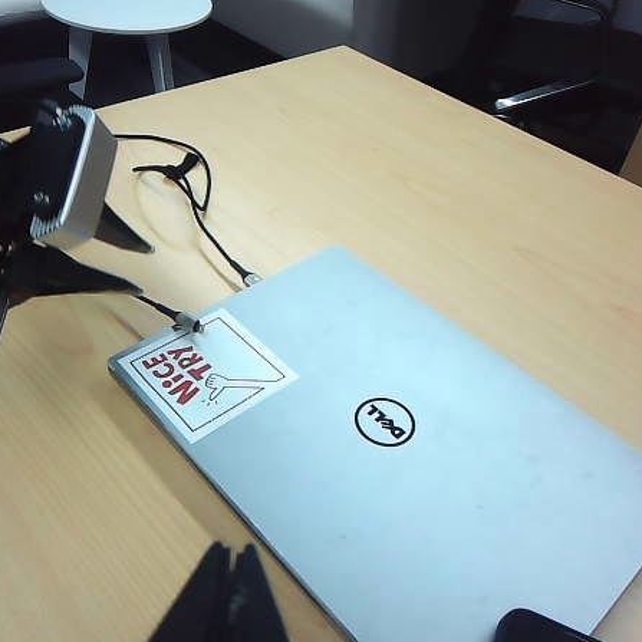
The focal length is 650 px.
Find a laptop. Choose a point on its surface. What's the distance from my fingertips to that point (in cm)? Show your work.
Where the fingertips would meet: at (235, 572), depth: about 9.6 cm
Laptop: at (433, 464), depth: about 41.0 cm
Ahead = object depth - fingertip depth = 41.0 - 9.6 = 31.4 cm
Right of the fingertips: about 9.4 cm
Down from the fingertips: about 5.5 cm
Straight-line distance = sqrt(ahead^2 + right^2 + down^2) = sqrt(31.4^2 + 9.4^2 + 5.5^2) = 33.2 cm
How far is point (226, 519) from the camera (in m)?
0.39
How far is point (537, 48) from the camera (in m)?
2.05
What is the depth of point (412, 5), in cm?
213.1
